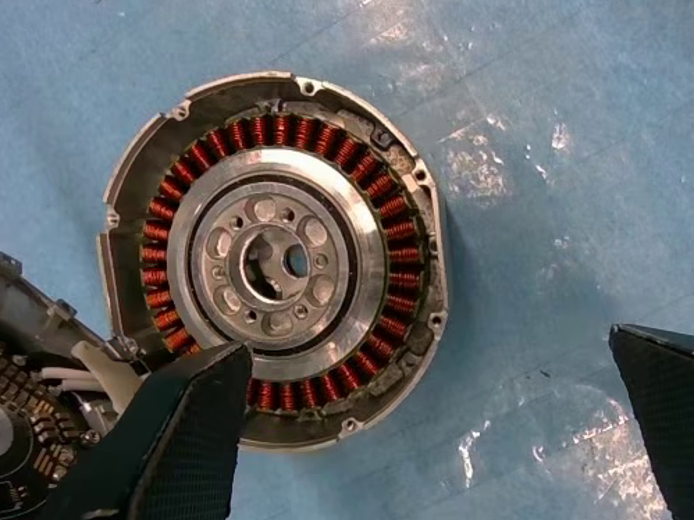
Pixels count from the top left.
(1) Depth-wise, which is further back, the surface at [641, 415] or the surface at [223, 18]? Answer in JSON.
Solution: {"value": "surface at [223, 18]"}
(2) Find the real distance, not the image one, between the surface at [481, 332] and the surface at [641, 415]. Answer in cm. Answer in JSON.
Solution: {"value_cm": 6.8}
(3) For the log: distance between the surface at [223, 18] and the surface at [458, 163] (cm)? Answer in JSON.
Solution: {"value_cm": 8.4}
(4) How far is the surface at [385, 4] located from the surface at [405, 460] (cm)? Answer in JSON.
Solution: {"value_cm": 13.5}
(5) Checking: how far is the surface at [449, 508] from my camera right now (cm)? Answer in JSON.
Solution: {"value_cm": 16.4}
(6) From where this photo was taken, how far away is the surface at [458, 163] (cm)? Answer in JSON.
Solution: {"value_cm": 15.7}
